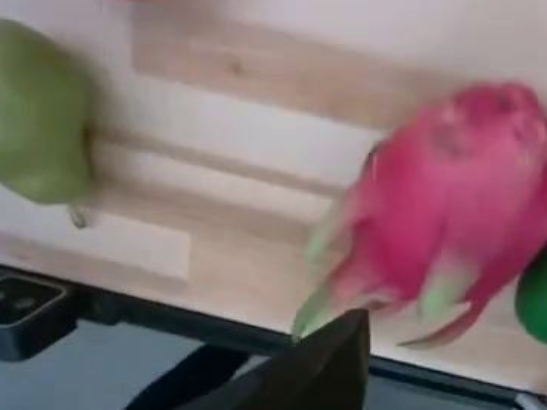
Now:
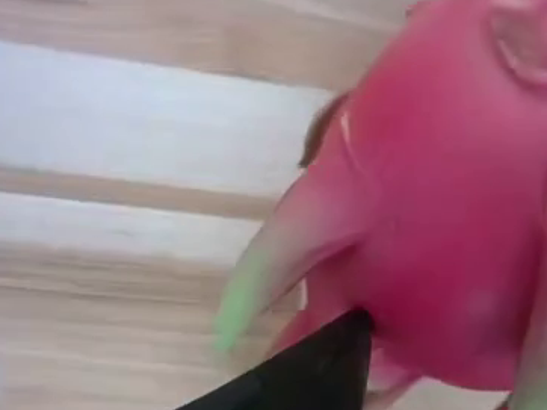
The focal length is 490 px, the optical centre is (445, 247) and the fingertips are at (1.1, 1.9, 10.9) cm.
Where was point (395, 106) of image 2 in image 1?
[393, 159]
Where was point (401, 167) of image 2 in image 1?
[390, 190]
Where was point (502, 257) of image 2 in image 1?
[430, 236]
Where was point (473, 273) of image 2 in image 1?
[418, 237]
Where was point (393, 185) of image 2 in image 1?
[389, 194]
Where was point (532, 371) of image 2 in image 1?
[431, 277]
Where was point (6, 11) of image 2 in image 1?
[226, 79]
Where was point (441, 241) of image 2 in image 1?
[405, 225]
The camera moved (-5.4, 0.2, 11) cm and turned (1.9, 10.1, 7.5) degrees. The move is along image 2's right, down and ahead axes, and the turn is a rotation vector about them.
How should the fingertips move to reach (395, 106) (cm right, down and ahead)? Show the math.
Match in image 1: (393, 159)
Lens distortion: small
Corrected for the turn = (393, 159) rotated by (-1.9, -10.1, -7.5) degrees = (293, 186)
Parallax in x = 293 - 395 = -102 px
Pixels from centre = 293 - 445 = -152 px
Depth = (focal length × move right - pixels from centre × move ahead) / parallax = (490 × (-5.4) - (-152) × 11) / (-102) = (-2646 - (-1672)) / (-102) = -974 / (-102) = 9.5 cm
Right of the camera = (x - centre x) × depth / focal length = (395 - 445) × 9.5 / 490 = -1.0 cm
Down from the camera = (y - centre y) × depth / focal length = (106 - 247) × 9.5 / 490 = -2.7 cm
From the fingertips = (right, down, depth) - fingertips = (-1.0, -2.7, 9.5) - (1.1, 1.9, 10.9) = (-2.1, -4.6, -1.4) cm
Between the fingers? no
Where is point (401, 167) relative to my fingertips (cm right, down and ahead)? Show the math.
Match in image 1: (390, 190)
Lens distortion: small
Corrected for the turn = (390, 190) rotated by (-1.9, -10.1, -7.5) degrees = (294, 218)
Parallax in x = 294 - 401 = -107 px
Pixels from centre = 294 - 445 = -151 px
Depth = (focal length × move right - pixels from centre × move ahead) / parallax = (490 × (-5.4) - (-151) × 11) / (-107) = (-2646 - (-1661)) / (-107) = -985 / (-107) = 9.2 cm
Right of the camera = (x - centre x) × depth / focal length = (401 - 445) × 9.2 / 490 = -0.8 cm
Down from the camera = (y - centre y) × depth / focal length = (167 - 247) × 9.2 / 490 = -1.5 cm
From the fingertips = (right, down, depth) - fingertips = (-0.8, -1.5, 9.2) - (1.1, 1.9, 10.9) = (-1.9, -3.4, -1.7) cm
Between the fingers? no
